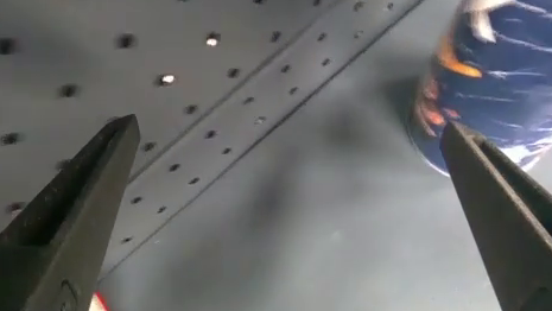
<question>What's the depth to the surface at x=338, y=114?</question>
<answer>223 mm</answer>
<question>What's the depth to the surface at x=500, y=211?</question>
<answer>97 mm</answer>
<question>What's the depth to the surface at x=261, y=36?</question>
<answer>161 mm</answer>
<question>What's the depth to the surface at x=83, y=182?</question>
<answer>94 mm</answer>
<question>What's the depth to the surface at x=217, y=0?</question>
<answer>133 mm</answer>
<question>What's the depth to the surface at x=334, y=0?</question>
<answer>179 mm</answer>
